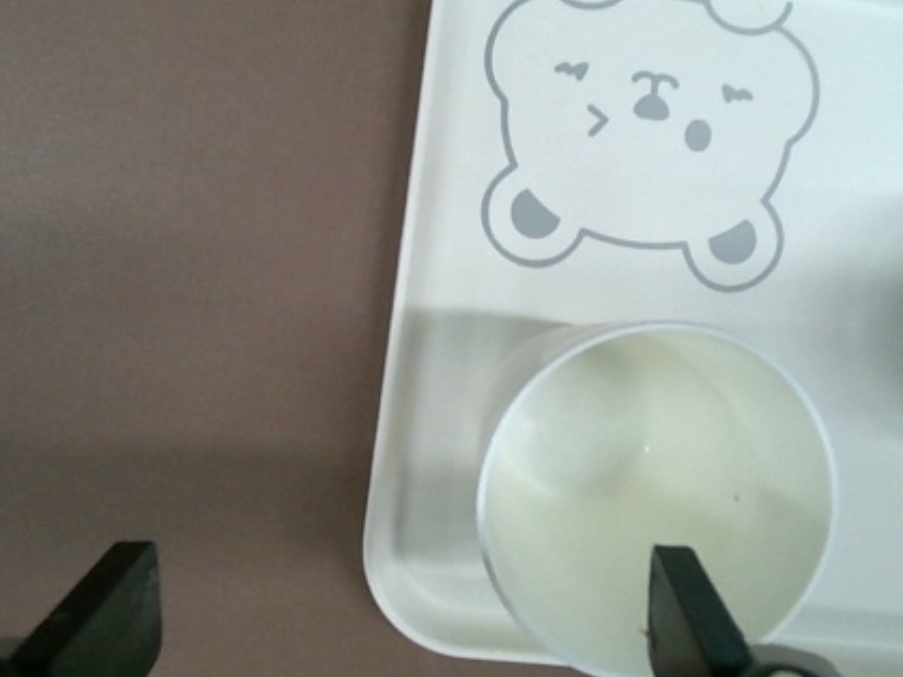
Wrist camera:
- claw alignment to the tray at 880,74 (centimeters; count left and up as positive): (-14.2, 11.6)
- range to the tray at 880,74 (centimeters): 25.6
